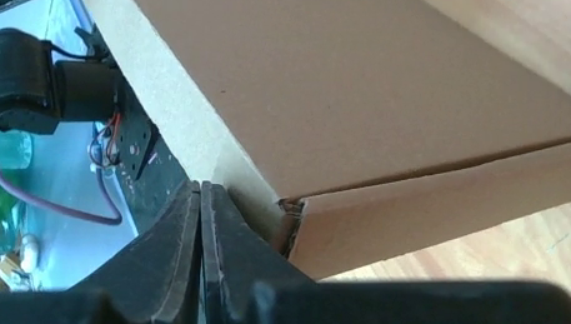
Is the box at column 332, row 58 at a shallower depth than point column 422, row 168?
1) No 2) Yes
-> 1
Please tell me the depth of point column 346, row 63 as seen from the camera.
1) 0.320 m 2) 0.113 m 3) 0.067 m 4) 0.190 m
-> 4
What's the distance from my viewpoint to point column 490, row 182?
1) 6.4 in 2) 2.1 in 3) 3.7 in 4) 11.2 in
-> 1
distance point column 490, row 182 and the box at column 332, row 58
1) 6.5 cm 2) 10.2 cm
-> 1
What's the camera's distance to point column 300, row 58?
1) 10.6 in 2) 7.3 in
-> 2
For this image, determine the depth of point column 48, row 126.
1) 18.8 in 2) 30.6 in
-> 1
